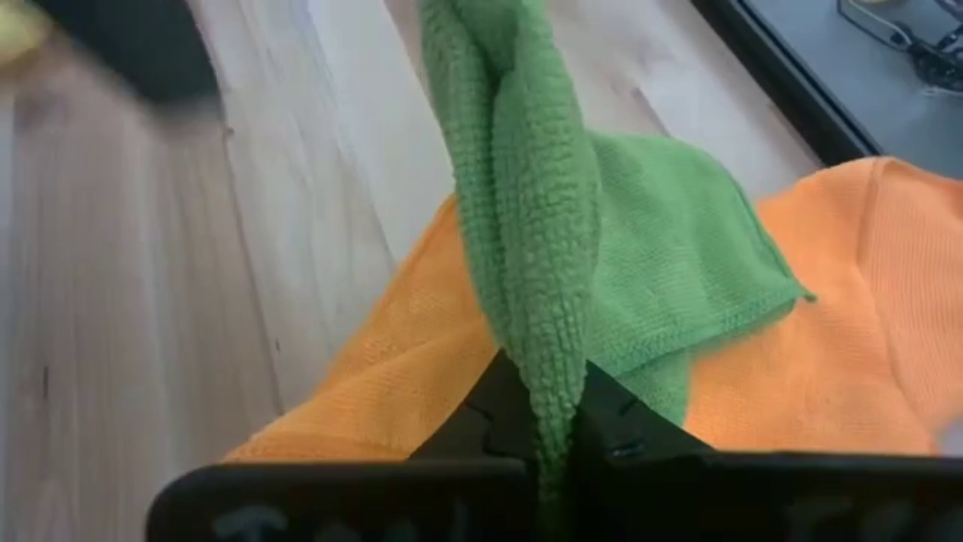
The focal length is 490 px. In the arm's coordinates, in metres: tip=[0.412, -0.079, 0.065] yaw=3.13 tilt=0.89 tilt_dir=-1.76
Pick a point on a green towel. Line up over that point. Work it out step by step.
Green towel: at (527, 211)
Where the gripper would land: (530, 357)
Offset right in the image ≈ -0.011 m
Offset up in the image ≈ 0.011 m
Image right, in the arm's axes = (cos(yaw), sin(yaw)) = (cos(3.13), sin(3.13)) = (-1.000, 0.012)
Image up, in the arm's axes = (-sin(yaw), cos(yaw)) = (-0.012, -1.000)
Move = offset right × image right + offset up × image up = -0.011 × (-1.000, 0.012) + 0.011 × (-0.012, -1.000) = (0.011, -0.011) m
New position = tip + move = (0.412, -0.079) + (0.011, -0.011) = (0.423, -0.090) m
Distance to move = √(0.011² + (-0.011)²) = 0.016 m
Lined up before the move (within 0.02 m)? 0.016 < 0.02, so yes
